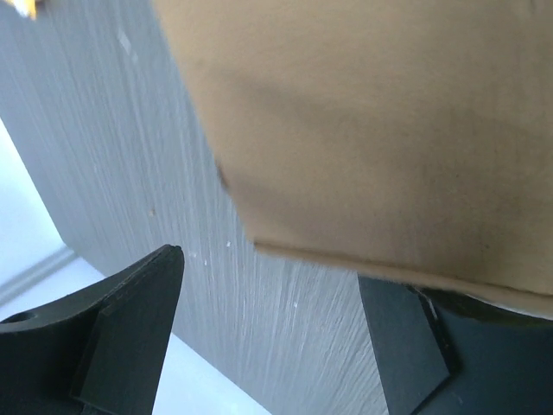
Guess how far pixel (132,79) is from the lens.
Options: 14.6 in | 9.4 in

9.4 in

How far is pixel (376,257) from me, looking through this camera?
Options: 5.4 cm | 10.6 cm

10.6 cm

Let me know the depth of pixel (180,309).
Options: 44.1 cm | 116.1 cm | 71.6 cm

44.1 cm

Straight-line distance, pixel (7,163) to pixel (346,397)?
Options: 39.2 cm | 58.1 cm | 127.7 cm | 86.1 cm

58.1 cm

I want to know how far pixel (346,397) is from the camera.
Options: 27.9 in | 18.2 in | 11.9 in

11.9 in

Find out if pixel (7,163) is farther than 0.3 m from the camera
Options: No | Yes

Yes

